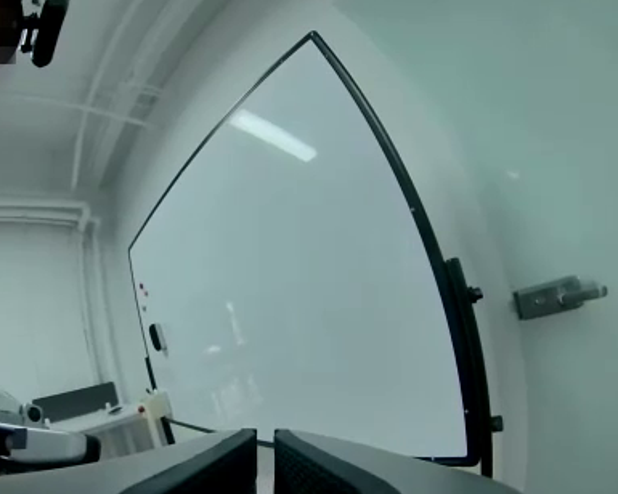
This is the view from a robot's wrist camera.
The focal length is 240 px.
For my depth test, please say which of the spot at pixel column 113, row 409 and the spot at pixel column 419, row 480 is the farther object. Reply in plain English.
Answer:
Farther: the spot at pixel column 113, row 409
Say the depth of the spot at pixel column 259, row 145. Reply in plain English.
Answer:
The spot at pixel column 259, row 145 sits about 22.4 inches away.
i need the depth for the spot at pixel column 69, row 291
Reply in plain English.
Answer:
That's 64.7 inches.
What depth would a depth sensor at the camera report for the spot at pixel column 85, row 116? Reply in plain English.
Answer:
The camera is 60.8 inches from the spot at pixel column 85, row 116.
How long would a straight line from the spot at pixel column 113, row 409 to the spot at pixel column 178, row 425 be? Reply in plain English.
Answer:
Around 55.5 inches.
